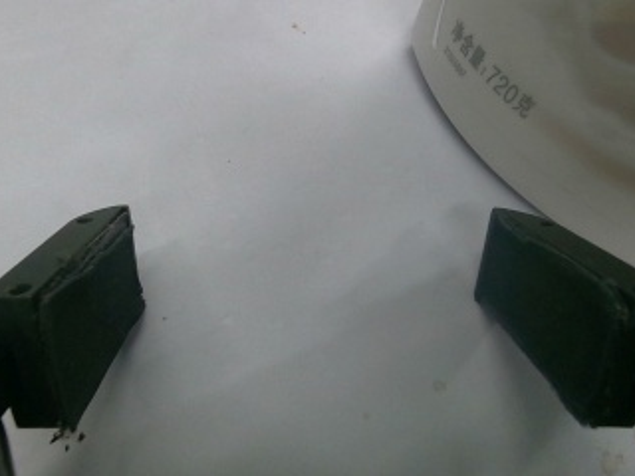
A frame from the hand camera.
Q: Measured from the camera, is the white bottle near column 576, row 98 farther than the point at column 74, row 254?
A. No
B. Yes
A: B
